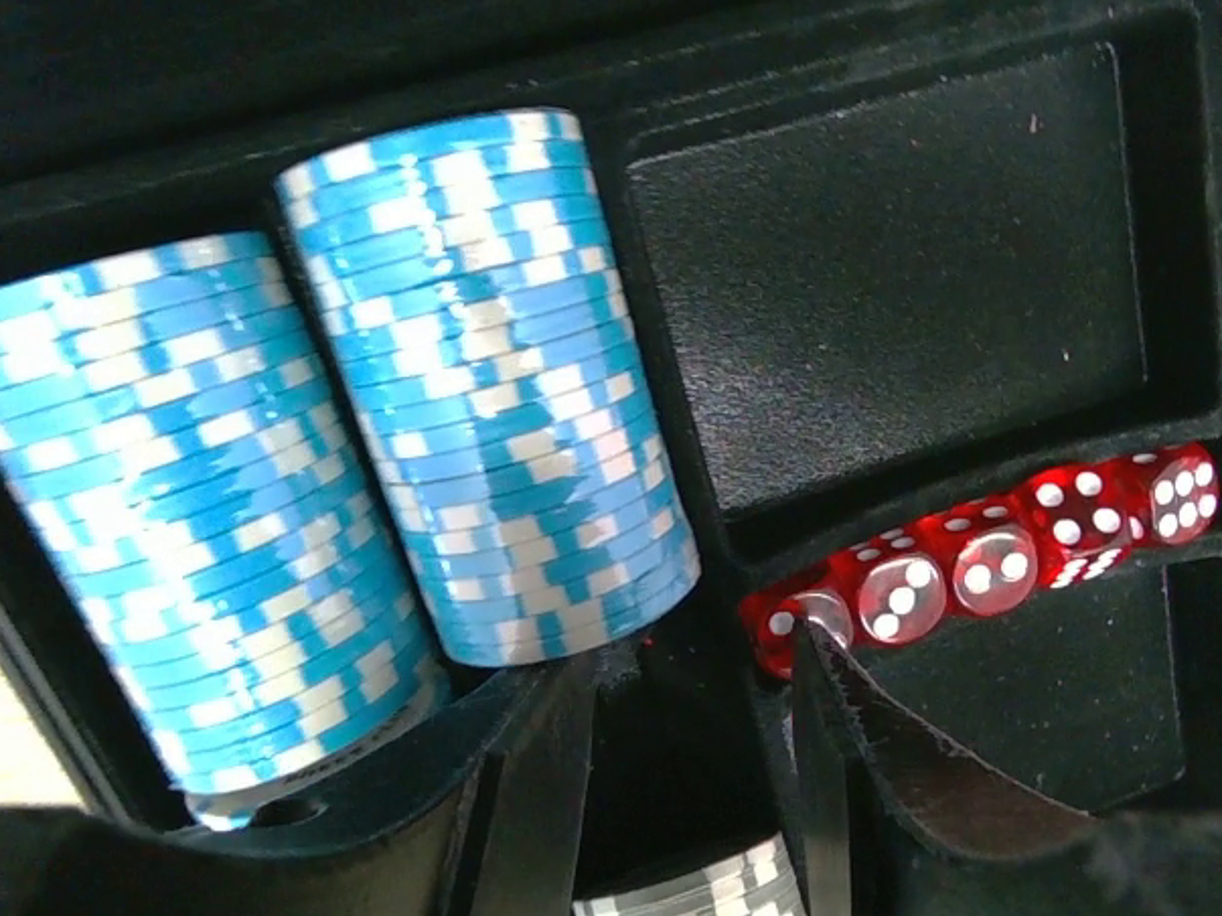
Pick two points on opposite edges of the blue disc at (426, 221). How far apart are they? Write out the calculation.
Actual size ≈ 3.8 cm
Edge pixels: (292, 232), (601, 208)
Size in pixels = sqrt((601 - 292)^2 + (232 - 208)^2) = 310 px
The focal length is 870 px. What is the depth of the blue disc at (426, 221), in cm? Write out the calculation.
Distance from the camera = focal length * actual size / size in pixels = 870 * 3.8 / 310 = 10.7 cm
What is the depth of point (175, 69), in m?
0.097
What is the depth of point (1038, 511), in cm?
15.7
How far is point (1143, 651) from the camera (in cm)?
19.3
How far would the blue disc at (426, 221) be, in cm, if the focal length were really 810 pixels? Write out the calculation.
Distance from the camera = focal length * actual size / size in pixels = 810 * 3.8 / 310 = 9.9 cm
